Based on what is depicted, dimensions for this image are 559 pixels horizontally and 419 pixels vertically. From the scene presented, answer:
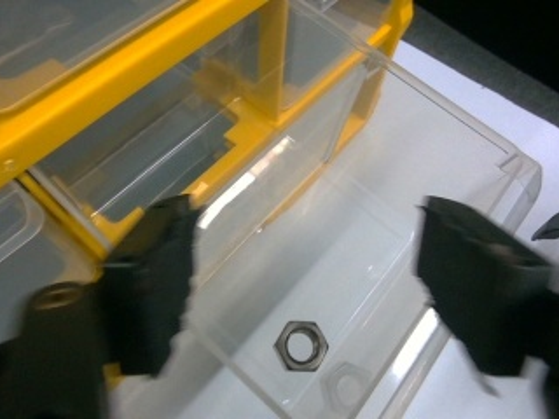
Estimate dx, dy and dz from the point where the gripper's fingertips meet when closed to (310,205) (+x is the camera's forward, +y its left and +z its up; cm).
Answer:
(22.2, -1.9, 1.1)

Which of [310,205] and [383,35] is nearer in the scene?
[383,35]

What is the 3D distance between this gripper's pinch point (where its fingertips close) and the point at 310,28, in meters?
0.098

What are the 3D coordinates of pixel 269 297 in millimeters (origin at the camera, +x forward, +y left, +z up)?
(298, 8, -69)

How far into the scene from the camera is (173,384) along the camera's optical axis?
266 mm

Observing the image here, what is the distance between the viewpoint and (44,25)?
0.094m

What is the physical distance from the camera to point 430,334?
0.088 meters

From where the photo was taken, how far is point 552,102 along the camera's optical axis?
3.787 ft

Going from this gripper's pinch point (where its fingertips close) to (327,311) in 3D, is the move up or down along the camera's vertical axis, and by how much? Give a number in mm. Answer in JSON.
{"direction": "down", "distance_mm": 72}

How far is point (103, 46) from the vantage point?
0.110 metres

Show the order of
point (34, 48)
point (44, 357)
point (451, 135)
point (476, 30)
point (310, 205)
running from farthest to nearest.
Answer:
1. point (476, 30)
2. point (310, 205)
3. point (451, 135)
4. point (34, 48)
5. point (44, 357)

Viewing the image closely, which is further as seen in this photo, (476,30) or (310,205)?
(476,30)

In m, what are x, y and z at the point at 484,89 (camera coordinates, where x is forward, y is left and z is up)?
(0.409, -0.220, 0.129)

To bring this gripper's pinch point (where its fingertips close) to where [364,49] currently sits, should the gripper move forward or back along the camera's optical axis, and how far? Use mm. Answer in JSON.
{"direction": "forward", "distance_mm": 39}

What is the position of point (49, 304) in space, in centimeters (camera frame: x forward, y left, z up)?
(6.3, 3.9, -1.6)

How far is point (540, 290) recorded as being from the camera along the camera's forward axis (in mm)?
71

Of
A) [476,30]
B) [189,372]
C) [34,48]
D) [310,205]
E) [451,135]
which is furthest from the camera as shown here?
[476,30]

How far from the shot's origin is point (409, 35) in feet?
4.096

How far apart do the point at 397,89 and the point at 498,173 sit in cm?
5.1

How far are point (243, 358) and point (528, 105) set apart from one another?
123.7 cm

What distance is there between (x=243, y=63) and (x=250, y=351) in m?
0.199

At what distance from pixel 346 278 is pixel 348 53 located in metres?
0.195

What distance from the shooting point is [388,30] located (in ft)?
0.890

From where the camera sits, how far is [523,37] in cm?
113.4

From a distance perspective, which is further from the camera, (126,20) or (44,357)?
(126,20)

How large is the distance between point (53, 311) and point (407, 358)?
8.5 centimetres
